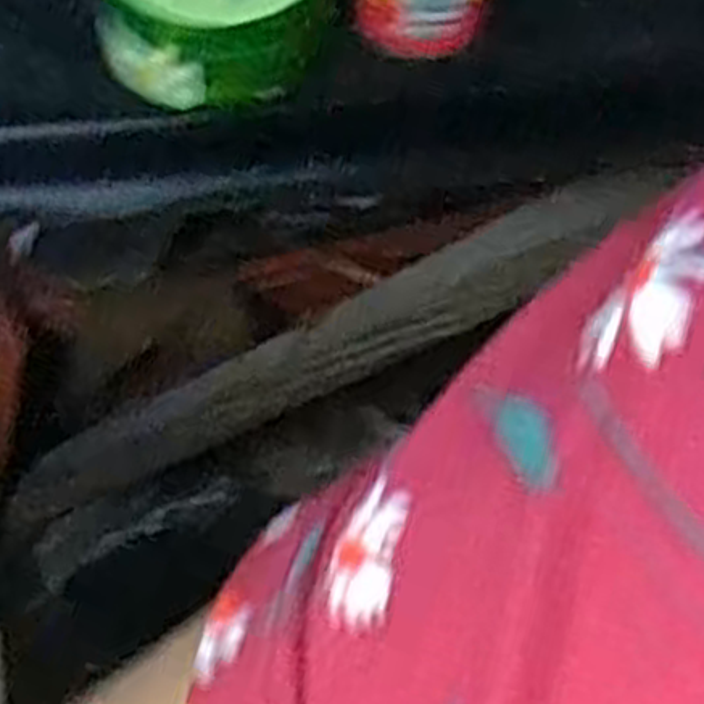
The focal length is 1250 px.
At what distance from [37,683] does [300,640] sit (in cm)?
101.9

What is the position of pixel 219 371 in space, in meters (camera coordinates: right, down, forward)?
(-0.102, 0.015, 0.950)

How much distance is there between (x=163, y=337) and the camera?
100.1 cm

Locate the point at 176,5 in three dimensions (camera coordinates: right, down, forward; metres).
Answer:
(-0.074, -0.147, 0.519)

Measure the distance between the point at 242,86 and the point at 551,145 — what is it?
0.154m

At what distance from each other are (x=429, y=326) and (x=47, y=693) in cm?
50.1

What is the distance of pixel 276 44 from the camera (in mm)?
540

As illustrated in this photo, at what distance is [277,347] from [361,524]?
78.9 cm

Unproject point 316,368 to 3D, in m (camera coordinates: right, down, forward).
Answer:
(-0.026, 0.012, 0.898)

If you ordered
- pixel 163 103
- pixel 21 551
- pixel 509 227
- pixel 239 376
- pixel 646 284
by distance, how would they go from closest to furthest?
1. pixel 646 284
2. pixel 163 103
3. pixel 509 227
4. pixel 239 376
5. pixel 21 551

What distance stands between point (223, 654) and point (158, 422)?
840 mm

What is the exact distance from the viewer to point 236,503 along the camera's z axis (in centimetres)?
110.7

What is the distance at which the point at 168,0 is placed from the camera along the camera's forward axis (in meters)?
0.519

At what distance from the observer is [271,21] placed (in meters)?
0.528

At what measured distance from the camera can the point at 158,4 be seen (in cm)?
51.9

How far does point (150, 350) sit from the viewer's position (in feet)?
3.319

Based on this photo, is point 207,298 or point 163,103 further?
point 207,298

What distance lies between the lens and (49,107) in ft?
1.976

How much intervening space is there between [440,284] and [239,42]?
34.0 cm

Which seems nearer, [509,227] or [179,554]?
[509,227]

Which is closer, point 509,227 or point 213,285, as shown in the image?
point 509,227

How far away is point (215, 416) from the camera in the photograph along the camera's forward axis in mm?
967

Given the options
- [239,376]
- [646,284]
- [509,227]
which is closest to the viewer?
[646,284]
